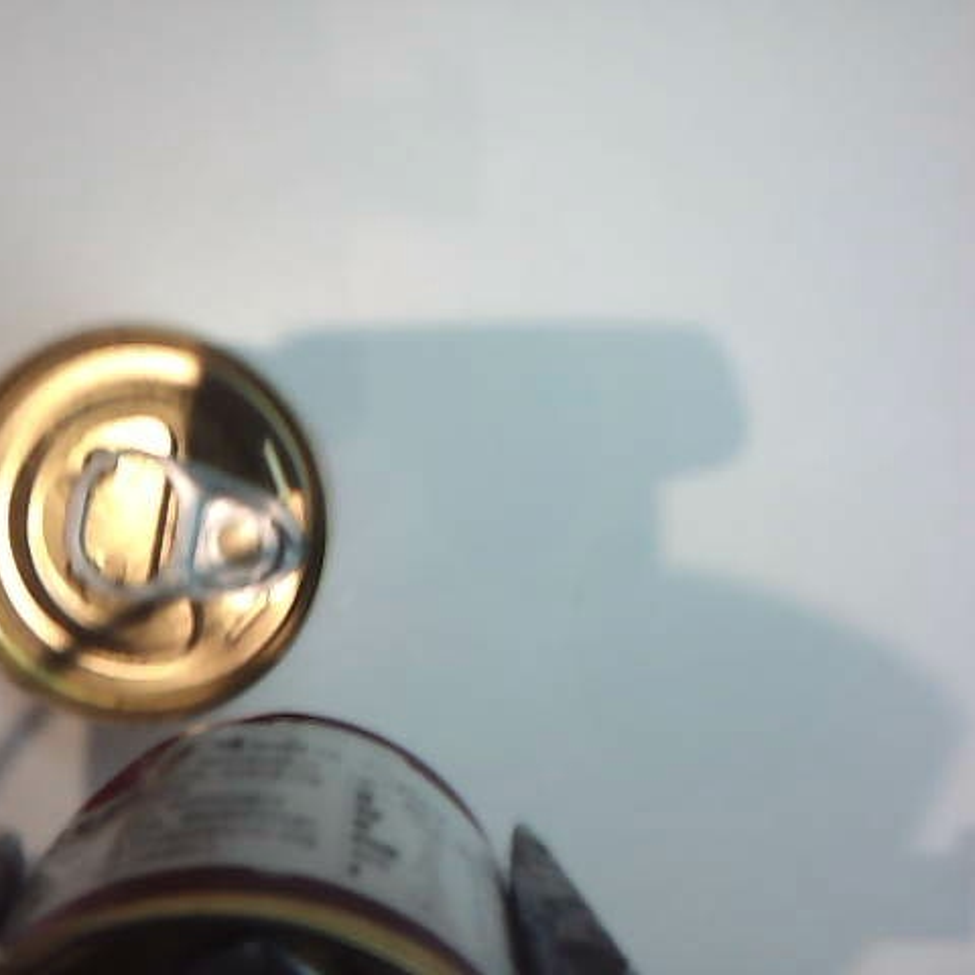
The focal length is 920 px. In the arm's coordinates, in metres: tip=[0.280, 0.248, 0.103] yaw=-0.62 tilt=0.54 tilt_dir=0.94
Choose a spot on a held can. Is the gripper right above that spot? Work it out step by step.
Held can: at (258, 833)
Where the gripper would land: (266, 843)
Gap right in the picture ≈ 0.001 m
Gap up in the picture ≈ 0.009 m
Picture right, in the arm's axes = (cos(yaw), sin(yaw)) = (cos(-0.62), sin(-0.62)) = (0.814, -0.581)
Picture up, in the arm's axes = (-sin(yaw), cos(yaw)) = (0.581, 0.814)
Move = gap right · picture right + gap up · picture up = 0.001 · (0.814, -0.581) + 0.009 · (0.581, 0.814) = (0.006, 0.007) m
Goal = tip + move = (0.280, 0.248) + (0.006, 0.007) = (0.286, 0.255) m
Distance to move = √(0.006² + 0.007²) = 0.009 m
Lined up (within 0.02 m)? 0.009 < 0.02, so yes
